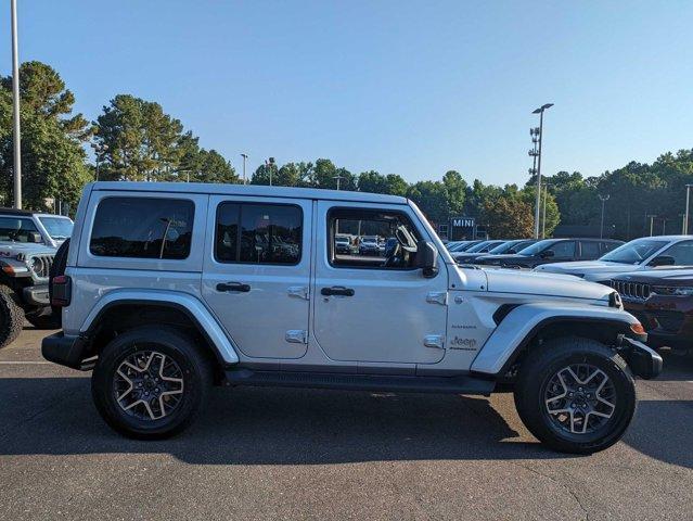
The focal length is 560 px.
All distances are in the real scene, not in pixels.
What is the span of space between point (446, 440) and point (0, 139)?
3513 centimetres

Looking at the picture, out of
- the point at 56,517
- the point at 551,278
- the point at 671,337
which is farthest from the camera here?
the point at 671,337

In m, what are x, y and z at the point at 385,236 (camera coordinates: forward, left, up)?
(4.80, -0.34, 0.21)

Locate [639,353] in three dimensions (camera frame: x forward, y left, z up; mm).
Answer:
(4598, -2418, -766)

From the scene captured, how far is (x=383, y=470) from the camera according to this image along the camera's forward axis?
4.02 metres

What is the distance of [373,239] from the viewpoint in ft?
16.1

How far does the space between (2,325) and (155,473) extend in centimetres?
498

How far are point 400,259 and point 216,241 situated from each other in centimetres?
154

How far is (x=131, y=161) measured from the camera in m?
61.8

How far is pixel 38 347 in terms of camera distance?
780 cm

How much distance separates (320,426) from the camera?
16.1ft

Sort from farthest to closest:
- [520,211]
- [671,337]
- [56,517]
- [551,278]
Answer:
[520,211]
[671,337]
[551,278]
[56,517]

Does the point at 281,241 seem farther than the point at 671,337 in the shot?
No

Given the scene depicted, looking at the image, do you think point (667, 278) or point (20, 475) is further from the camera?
point (667, 278)

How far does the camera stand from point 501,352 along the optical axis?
4.39m

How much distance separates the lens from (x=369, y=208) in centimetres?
470

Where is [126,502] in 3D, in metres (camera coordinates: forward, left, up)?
(3.47, 1.37, -1.50)

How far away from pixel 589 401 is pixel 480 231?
7169 cm

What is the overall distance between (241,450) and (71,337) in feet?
5.58

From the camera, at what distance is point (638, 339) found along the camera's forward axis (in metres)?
4.66

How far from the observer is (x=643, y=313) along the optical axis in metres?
7.38

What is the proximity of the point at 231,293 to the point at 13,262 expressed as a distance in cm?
521

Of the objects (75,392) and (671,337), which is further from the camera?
(671,337)
